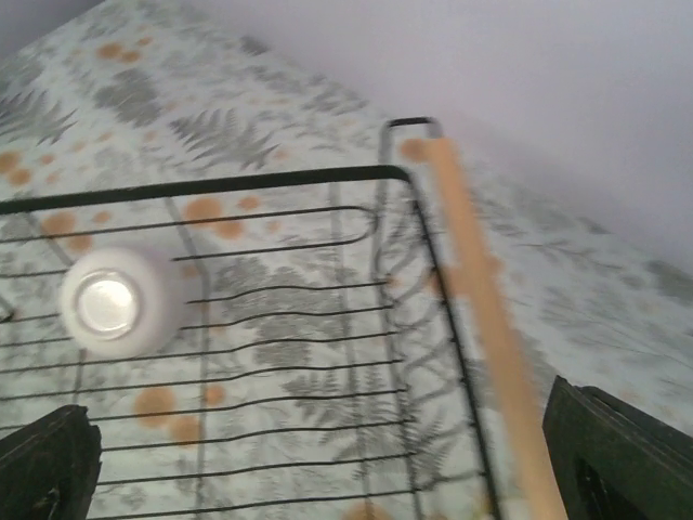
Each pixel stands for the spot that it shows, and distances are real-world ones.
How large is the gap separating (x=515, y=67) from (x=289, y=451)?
407mm

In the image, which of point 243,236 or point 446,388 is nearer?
point 446,388

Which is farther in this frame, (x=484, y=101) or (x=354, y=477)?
(x=484, y=101)

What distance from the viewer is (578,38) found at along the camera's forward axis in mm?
394

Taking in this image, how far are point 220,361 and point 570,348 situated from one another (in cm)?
32.8

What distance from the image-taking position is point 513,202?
53.2 centimetres

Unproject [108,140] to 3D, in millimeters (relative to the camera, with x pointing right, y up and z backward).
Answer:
(-313, 157, -587)

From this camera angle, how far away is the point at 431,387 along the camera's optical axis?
42.6 cm

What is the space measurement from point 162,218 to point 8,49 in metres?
0.490

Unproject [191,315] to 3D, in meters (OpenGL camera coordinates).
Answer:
(-0.158, -0.057, -0.461)

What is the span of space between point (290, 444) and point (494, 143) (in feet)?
1.257

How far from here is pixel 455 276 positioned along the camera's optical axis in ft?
1.583

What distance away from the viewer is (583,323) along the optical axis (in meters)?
0.458

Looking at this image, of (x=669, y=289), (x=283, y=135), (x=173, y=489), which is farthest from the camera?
(x=283, y=135)

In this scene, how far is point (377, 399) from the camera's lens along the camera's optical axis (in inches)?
16.53

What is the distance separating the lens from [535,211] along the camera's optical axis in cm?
52.5

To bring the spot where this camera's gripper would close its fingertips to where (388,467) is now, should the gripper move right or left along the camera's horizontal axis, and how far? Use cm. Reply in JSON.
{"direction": "right", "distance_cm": 4.0}

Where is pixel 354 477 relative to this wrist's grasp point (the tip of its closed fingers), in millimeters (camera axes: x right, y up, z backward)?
(12, -147, -292)

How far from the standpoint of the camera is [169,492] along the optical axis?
37.8 centimetres

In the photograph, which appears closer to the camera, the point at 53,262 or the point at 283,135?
the point at 53,262

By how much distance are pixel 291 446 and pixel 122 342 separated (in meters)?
0.170

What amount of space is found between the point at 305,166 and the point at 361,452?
12.90 inches

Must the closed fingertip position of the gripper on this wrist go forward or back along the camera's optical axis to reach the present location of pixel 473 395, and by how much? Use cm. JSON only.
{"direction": "forward", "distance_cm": 18.3}

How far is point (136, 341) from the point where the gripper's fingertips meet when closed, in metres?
0.338

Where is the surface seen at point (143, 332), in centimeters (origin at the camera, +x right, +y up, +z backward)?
(-17.3, -6.1, -38.2)

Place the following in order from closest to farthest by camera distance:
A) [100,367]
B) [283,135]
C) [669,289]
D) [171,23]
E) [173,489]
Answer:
1. [173,489]
2. [100,367]
3. [669,289]
4. [283,135]
5. [171,23]

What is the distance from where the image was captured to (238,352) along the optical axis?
44.1 cm
